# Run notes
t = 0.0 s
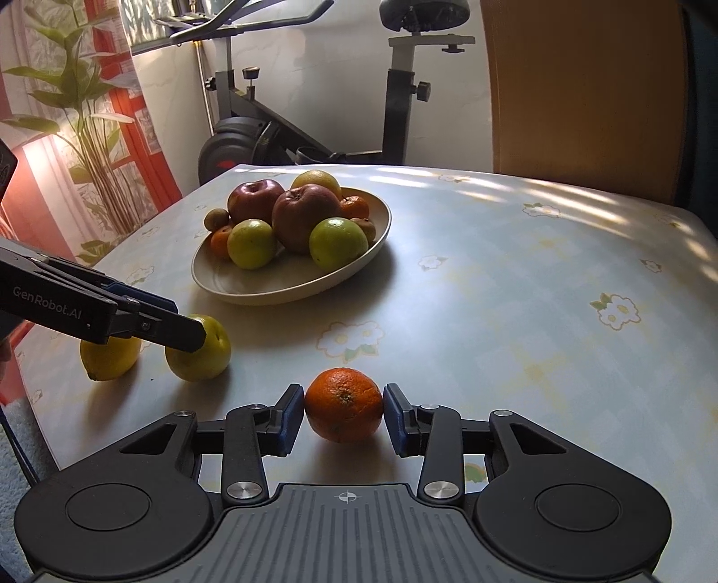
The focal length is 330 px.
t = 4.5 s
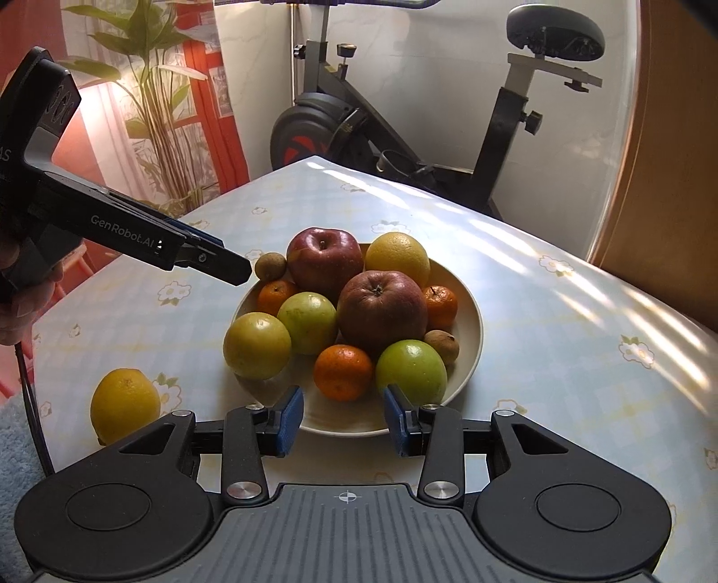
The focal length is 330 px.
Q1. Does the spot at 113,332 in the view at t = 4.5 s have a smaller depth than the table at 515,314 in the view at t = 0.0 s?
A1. no

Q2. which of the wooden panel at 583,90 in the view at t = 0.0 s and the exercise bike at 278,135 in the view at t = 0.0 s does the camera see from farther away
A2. the exercise bike

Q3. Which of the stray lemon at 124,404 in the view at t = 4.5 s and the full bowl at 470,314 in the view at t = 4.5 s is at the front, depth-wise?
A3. the stray lemon

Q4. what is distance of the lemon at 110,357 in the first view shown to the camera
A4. ~0.215m

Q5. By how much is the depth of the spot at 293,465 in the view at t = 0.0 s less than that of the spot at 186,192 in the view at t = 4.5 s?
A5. 0.590m

